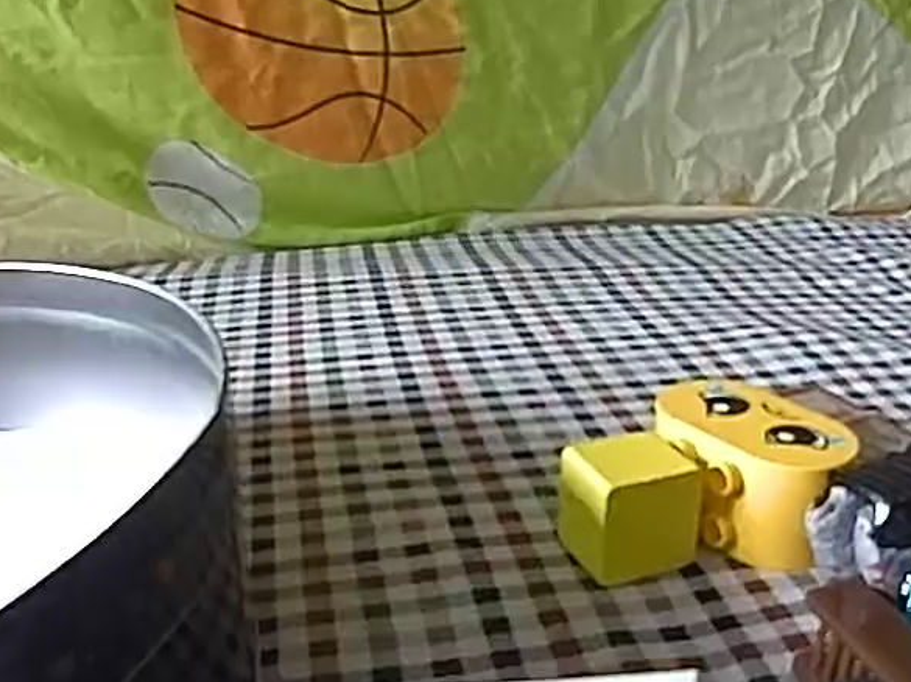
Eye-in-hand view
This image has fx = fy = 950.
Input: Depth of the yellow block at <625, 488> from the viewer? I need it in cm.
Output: 23.0cm
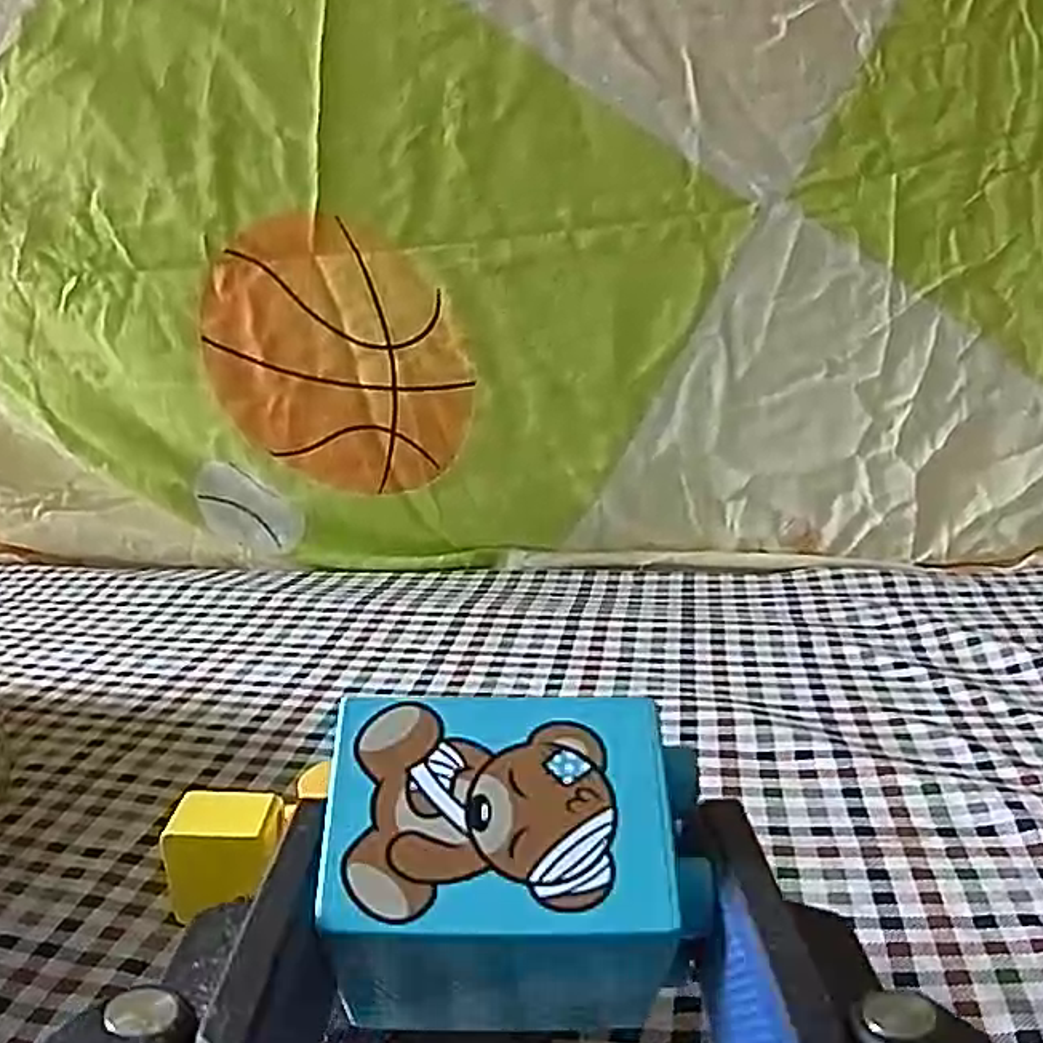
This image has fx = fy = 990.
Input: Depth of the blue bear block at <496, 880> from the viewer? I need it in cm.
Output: 9.7cm
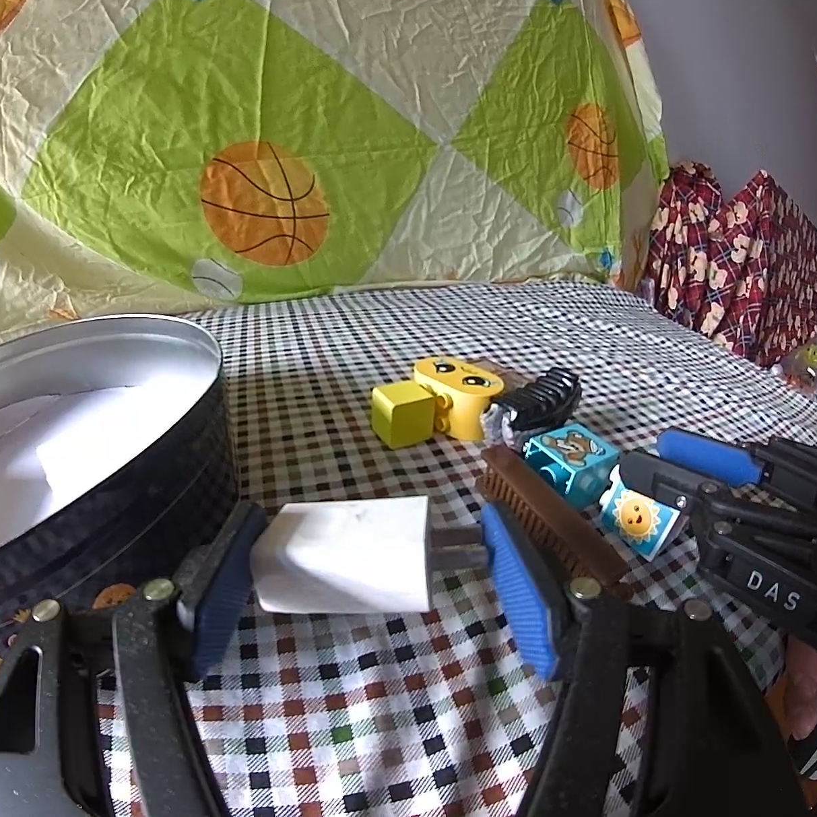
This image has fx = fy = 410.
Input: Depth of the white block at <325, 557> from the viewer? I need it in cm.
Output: 9.8cm
